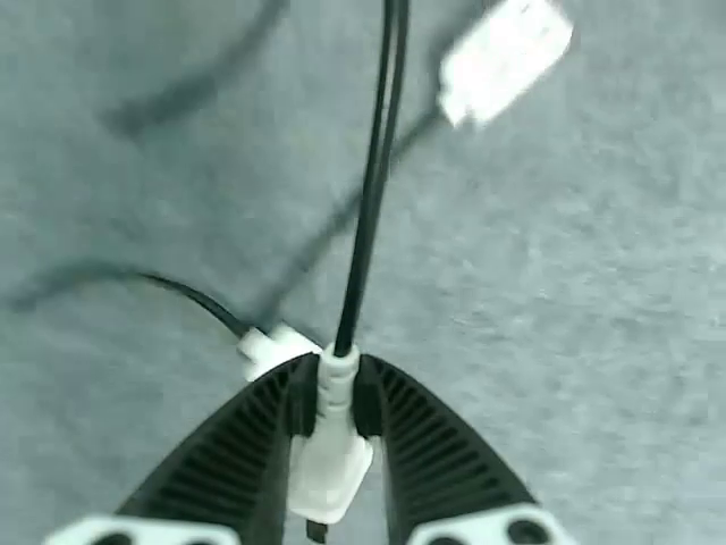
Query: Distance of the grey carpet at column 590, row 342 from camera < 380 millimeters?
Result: Yes
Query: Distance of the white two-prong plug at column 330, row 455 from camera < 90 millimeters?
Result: No
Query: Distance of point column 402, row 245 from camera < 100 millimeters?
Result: No
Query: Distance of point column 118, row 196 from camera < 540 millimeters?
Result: Yes
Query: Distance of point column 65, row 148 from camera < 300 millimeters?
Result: Yes
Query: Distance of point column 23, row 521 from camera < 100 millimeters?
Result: No
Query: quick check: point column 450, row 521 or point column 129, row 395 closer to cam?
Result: Point column 450, row 521
